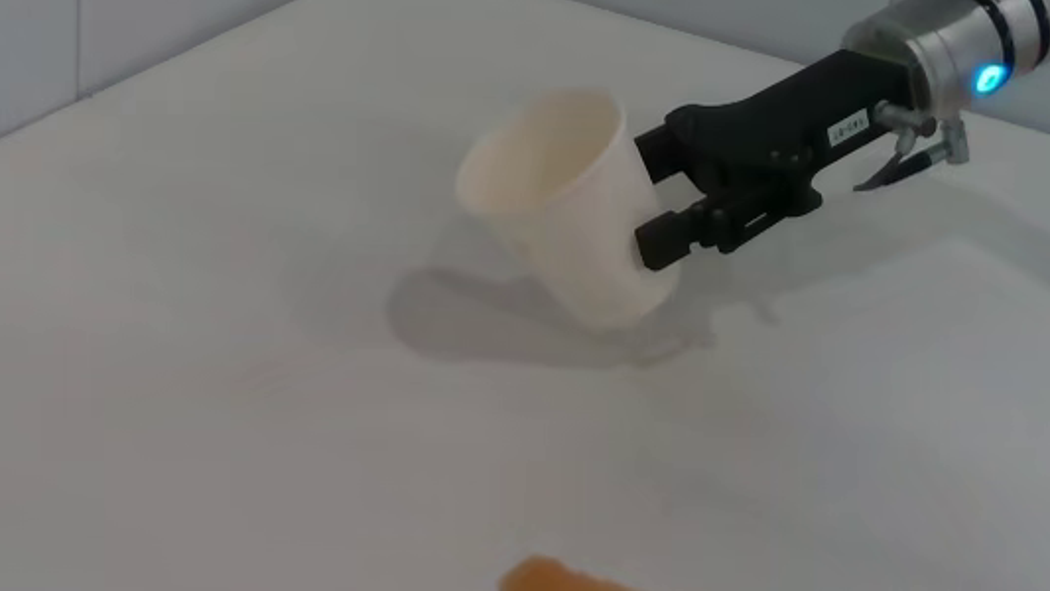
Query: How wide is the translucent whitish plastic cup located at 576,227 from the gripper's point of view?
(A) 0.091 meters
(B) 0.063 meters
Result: B
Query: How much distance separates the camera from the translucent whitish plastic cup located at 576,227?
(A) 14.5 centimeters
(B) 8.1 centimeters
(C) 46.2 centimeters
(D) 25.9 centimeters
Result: C
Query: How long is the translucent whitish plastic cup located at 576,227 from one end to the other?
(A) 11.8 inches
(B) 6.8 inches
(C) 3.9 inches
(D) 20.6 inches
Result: C
